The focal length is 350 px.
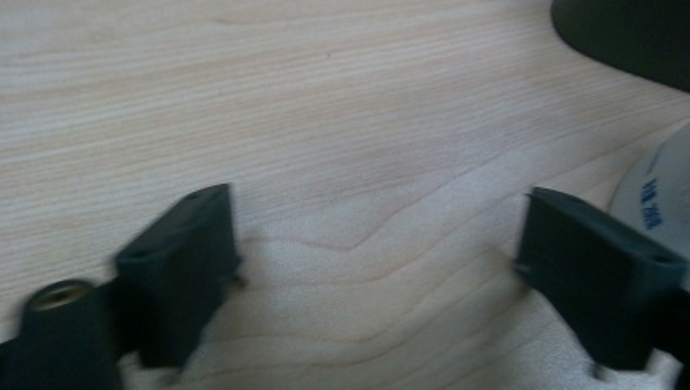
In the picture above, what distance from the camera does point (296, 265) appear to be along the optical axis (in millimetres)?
99

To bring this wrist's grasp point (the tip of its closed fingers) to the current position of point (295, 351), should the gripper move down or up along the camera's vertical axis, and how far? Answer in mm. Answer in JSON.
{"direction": "down", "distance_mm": 32}

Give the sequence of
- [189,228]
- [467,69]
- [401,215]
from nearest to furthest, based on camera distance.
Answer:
[189,228]
[401,215]
[467,69]

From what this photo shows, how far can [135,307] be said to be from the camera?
0.06 m

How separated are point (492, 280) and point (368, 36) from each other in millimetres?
103

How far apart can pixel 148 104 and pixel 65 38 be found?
0.05 m

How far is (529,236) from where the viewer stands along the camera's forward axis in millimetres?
84

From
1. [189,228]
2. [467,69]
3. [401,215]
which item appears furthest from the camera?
[467,69]

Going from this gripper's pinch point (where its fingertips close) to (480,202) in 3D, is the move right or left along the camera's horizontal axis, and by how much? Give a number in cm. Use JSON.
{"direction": "right", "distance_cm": 3.2}

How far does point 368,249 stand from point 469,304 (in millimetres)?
31

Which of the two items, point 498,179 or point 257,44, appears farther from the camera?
point 257,44

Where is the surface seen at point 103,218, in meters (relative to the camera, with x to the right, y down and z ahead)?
(-0.072, 0.007, 0.105)

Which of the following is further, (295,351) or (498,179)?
(498,179)

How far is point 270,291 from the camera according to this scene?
96 millimetres

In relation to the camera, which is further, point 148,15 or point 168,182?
point 148,15

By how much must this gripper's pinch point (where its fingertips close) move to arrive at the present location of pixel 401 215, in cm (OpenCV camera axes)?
(0.7, -0.1, -0.7)

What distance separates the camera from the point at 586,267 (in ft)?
0.22

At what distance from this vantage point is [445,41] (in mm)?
142

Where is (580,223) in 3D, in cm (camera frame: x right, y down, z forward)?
(4.7, 0.6, 7.0)

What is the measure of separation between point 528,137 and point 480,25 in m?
0.06

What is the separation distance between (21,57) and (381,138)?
14.2cm

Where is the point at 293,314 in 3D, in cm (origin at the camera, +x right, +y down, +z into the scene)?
(-1.4, 3.1, 9.3)

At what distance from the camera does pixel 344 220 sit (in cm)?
10.5

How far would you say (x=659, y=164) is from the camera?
0.09m

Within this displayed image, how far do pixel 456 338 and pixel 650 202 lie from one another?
0.06 metres

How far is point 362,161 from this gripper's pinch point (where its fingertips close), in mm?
19

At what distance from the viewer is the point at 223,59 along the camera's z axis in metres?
0.14
